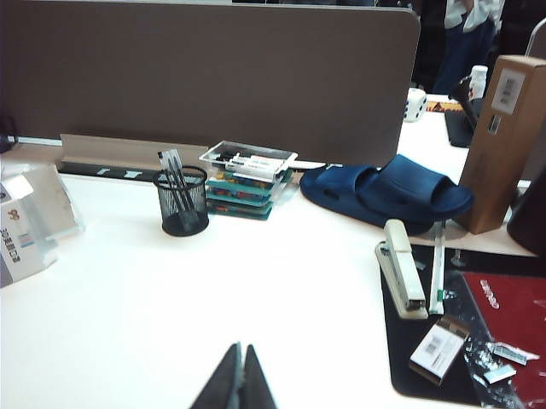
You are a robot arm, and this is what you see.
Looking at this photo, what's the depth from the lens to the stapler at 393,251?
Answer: 56.5 cm.
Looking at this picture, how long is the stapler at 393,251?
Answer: 14.5 cm.
